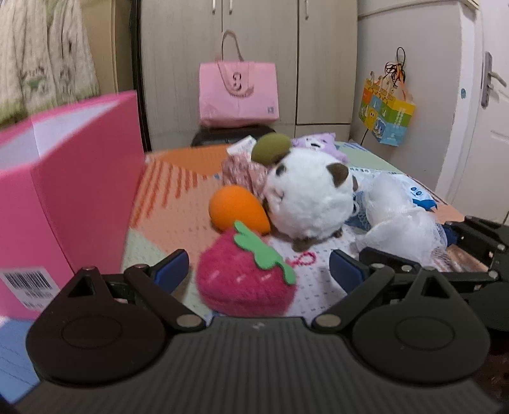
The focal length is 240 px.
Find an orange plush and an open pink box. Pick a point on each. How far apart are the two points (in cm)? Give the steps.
Orange plush: at (237, 207), depth ≈ 18.6 cm
Open pink box: at (67, 191), depth ≈ 9.1 cm
Difference in the image plane ≈ 8.0 cm
Depth difference = 18.6 - 9.1 = 9.5 cm
Straight-line distance = √(difference in the image plane² + depth difference²) = √(8.0² + 9.5²) = 12.4 cm
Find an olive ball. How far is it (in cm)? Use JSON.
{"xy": [270, 148], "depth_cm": 24.0}
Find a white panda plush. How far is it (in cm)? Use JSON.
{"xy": [310, 201], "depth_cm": 16.4}
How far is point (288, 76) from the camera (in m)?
0.996
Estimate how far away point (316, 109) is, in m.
1.113
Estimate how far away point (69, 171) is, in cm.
9.4
